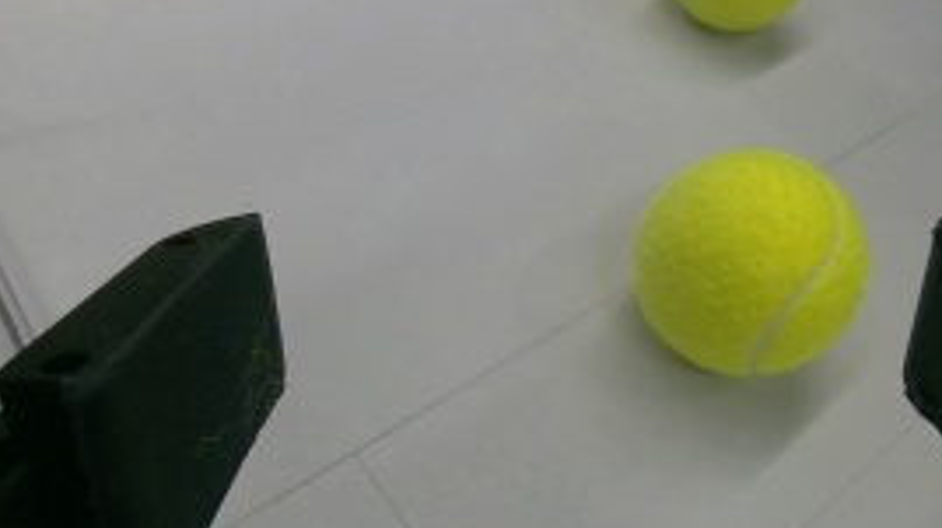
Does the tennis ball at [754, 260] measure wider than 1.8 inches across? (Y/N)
Y
